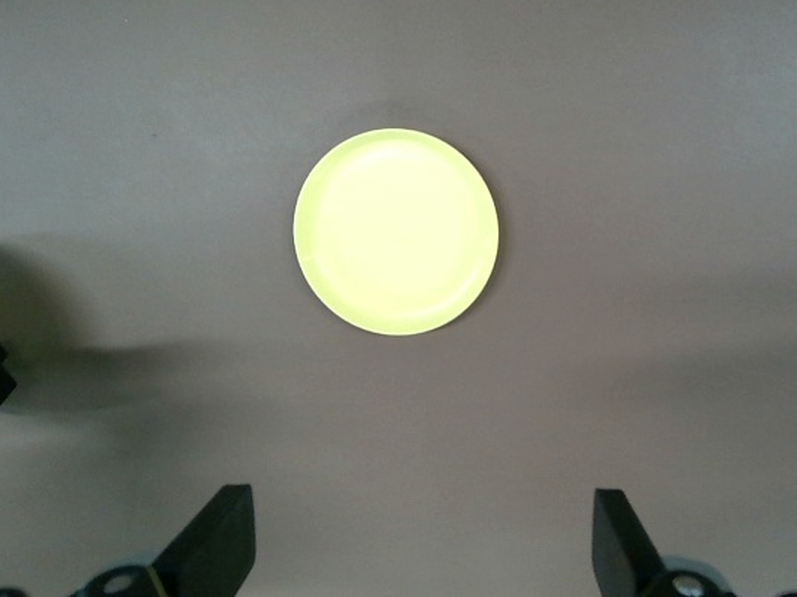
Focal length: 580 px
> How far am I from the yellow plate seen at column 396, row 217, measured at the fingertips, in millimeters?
about 393mm
